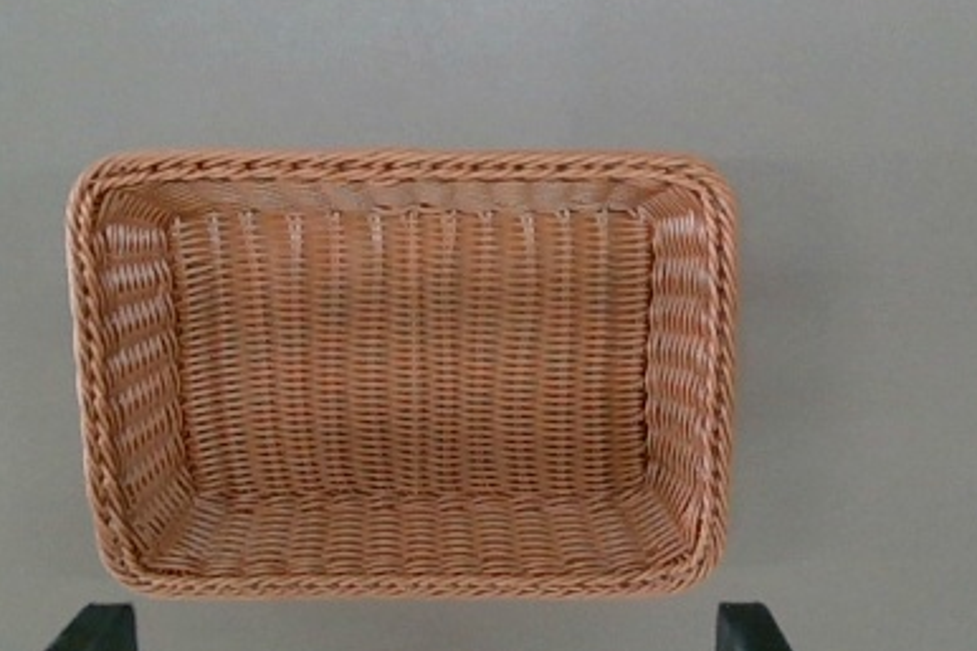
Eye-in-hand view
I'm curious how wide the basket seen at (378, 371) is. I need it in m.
0.237 m
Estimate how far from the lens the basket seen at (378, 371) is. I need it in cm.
57.0 cm
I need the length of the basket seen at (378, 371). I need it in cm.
34.1 cm
